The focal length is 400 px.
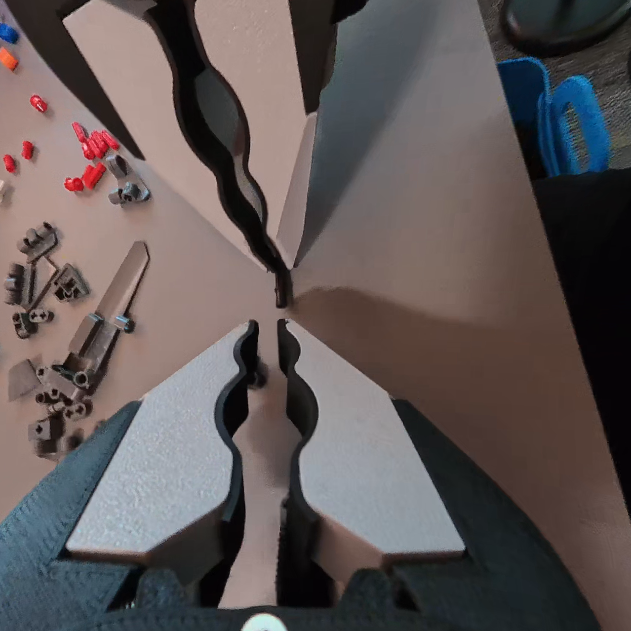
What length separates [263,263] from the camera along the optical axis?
0.552 feet

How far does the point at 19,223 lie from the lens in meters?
0.240

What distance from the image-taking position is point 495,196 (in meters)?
0.166

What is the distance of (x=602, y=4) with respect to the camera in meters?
0.960

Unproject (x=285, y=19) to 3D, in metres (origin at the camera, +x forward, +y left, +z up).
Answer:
(0.112, 0.010, 0.073)

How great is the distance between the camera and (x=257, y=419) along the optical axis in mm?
166

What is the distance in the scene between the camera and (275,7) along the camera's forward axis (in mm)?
110

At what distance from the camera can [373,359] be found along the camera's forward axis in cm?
16.1

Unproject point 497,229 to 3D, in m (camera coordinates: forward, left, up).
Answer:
(0.162, -0.065, 0.029)

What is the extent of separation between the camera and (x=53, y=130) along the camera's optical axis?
0.250m

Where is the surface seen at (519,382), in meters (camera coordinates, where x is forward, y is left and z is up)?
(0.146, -0.069, -0.025)

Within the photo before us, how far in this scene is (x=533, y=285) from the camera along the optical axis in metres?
0.154

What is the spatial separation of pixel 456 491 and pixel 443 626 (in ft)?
0.090

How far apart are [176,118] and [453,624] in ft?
0.472

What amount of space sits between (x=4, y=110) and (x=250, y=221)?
0.244 metres
